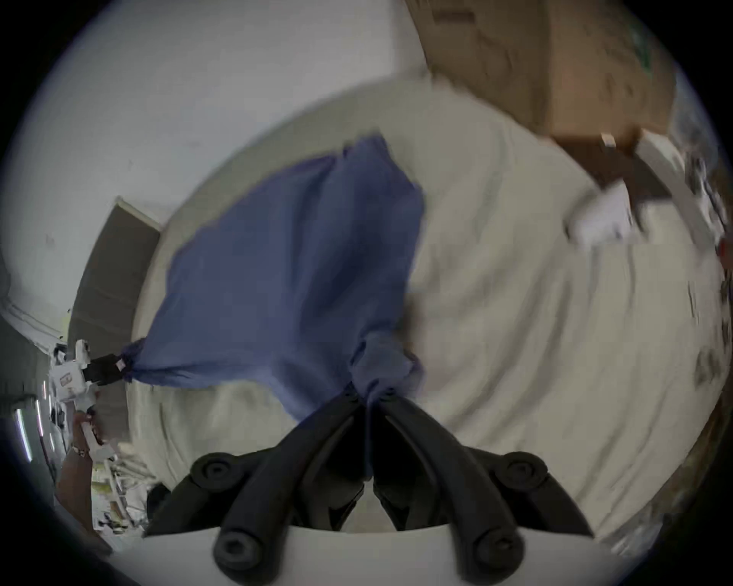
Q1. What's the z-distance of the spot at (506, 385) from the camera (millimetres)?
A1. 131

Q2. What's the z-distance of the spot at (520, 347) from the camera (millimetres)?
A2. 136

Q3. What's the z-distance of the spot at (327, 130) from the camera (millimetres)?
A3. 352

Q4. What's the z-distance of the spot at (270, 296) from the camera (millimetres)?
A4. 222

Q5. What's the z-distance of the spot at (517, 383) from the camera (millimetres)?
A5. 128

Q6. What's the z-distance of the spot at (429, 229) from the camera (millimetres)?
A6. 199

